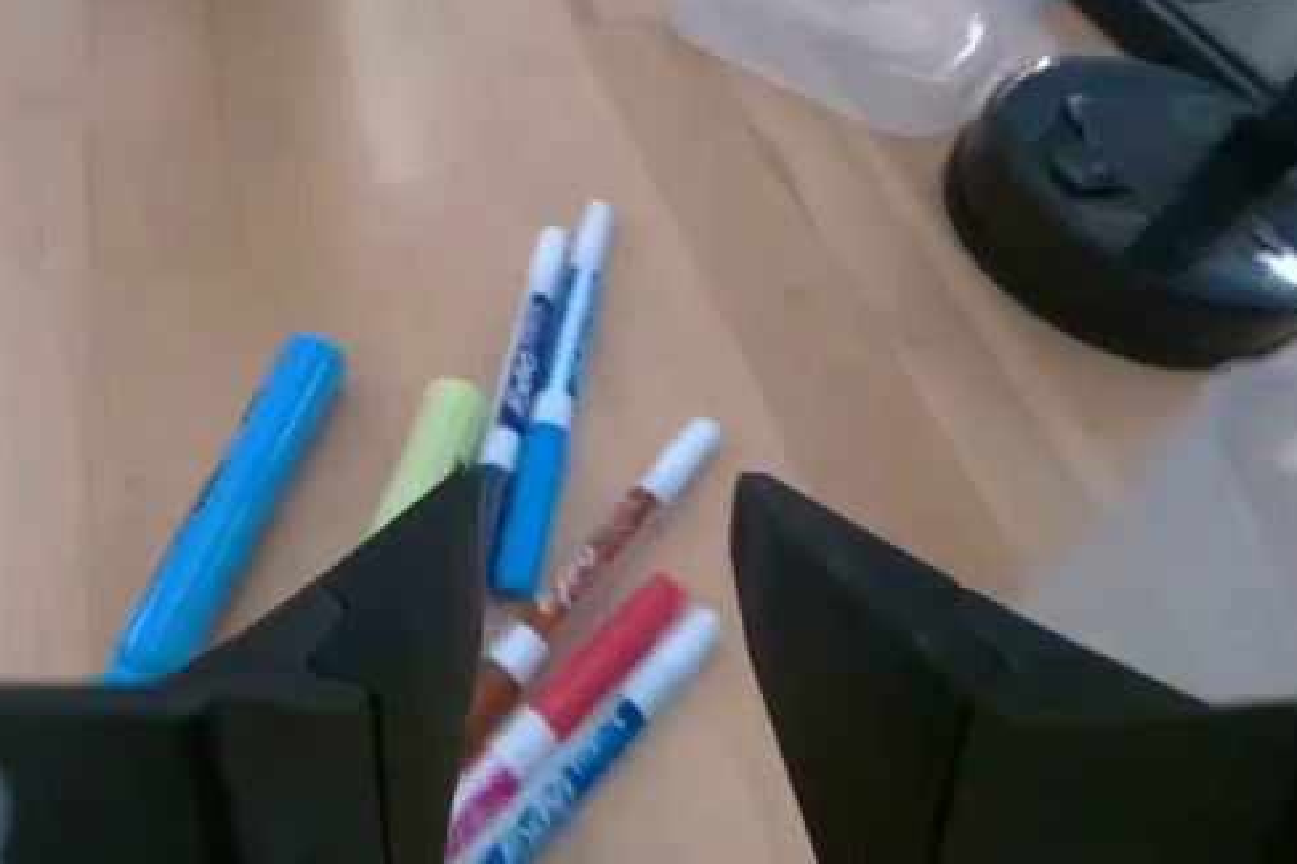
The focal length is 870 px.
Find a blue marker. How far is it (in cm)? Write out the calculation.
Pixel: (190, 588)
Opposite edges: (198, 502), (257, 533)
Size in pixels = √((257 − 198)² + (533 − 502)²) = 67 px
Real size ≈ 1.6 cm
Depth = focal length × real size / size in pixels = 870 × 1.6 / 67 = 20.8 cm
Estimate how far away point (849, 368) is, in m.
0.267
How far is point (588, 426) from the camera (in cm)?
24.7
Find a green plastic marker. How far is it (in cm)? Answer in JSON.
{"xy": [442, 439], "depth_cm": 22.8}
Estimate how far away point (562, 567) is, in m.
0.224
